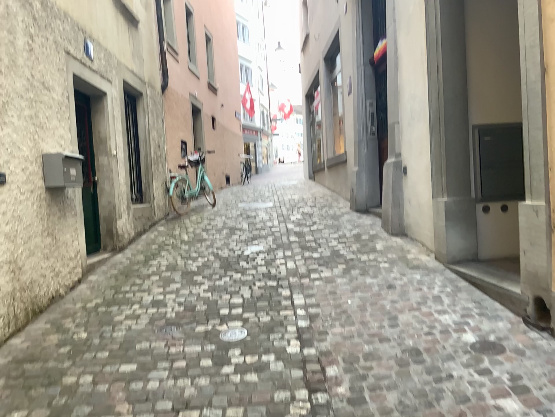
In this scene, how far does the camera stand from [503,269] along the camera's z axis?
377cm

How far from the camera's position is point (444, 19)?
4035mm

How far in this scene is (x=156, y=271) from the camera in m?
4.66

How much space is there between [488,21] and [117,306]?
4.05 meters

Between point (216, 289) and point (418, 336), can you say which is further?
point (216, 289)

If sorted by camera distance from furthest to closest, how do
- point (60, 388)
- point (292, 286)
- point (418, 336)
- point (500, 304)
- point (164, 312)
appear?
point (292, 286) > point (164, 312) > point (500, 304) > point (418, 336) > point (60, 388)

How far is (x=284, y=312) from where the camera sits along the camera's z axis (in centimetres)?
342

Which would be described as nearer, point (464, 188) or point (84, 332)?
point (84, 332)

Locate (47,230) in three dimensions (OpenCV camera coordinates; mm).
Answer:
(-1882, 180, 3865)

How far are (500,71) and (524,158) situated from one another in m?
1.67

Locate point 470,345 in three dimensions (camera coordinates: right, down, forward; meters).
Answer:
(1.13, 0.78, 2.65)

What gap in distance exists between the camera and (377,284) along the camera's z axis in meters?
3.84

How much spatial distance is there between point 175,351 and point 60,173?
1990 millimetres

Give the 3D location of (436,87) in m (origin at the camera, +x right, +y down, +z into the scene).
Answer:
(1.46, -1.09, 4.14)

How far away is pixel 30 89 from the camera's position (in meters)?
3.70

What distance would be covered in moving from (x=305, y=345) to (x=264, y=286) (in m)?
1.21

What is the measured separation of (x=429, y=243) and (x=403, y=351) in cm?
218

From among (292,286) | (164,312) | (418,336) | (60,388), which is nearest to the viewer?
(60,388)

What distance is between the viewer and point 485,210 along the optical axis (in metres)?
4.21

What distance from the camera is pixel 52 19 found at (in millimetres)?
4160

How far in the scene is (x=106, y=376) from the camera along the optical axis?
8.56 feet

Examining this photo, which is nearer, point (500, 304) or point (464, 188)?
point (500, 304)

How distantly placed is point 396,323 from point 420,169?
2179 mm
